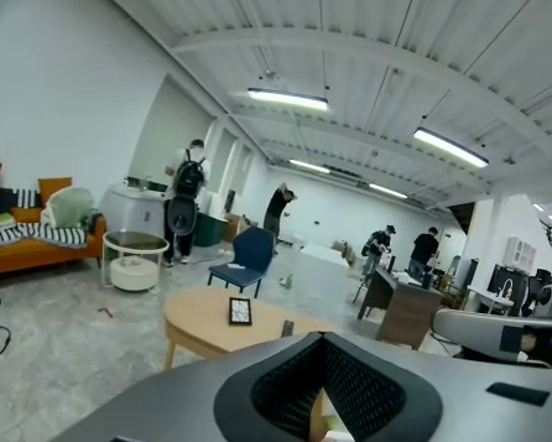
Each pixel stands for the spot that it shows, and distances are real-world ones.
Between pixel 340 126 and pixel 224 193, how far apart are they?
3.297m

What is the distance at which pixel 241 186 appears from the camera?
5511mm

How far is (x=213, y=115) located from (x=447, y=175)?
484.4 cm

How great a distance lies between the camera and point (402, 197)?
14.194ft

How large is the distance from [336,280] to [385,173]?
11.779 ft

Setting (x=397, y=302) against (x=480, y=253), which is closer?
(x=397, y=302)

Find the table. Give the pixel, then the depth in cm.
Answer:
(204, 320), 80.8 cm

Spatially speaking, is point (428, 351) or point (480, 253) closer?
point (428, 351)

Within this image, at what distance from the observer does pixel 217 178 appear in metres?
4.704

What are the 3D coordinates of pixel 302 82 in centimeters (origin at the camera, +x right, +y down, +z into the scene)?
(29.3, -204.7, 242.6)

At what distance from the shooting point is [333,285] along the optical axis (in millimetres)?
2484

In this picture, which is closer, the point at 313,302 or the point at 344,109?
the point at 313,302

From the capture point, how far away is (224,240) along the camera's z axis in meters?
4.568

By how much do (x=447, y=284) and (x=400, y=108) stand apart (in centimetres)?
358.1

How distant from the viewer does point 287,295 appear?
2401mm

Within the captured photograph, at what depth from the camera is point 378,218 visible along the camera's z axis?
453.0 cm

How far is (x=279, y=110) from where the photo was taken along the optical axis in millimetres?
3531

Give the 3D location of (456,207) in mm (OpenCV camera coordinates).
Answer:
(5023, -527, 3752)
